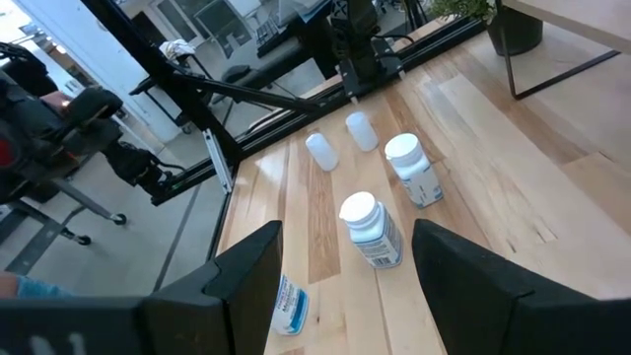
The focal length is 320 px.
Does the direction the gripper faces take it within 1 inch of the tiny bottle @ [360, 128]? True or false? false
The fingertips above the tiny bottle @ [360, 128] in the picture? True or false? false
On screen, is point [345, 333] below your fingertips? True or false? true
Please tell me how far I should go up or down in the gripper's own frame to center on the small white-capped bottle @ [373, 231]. down by 4.3 inches
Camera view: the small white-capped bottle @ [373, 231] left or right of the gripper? right
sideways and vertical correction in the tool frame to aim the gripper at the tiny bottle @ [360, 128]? right by 2.2 inches, then down by 1.8 inches
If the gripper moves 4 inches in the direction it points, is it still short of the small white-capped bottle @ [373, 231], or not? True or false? true
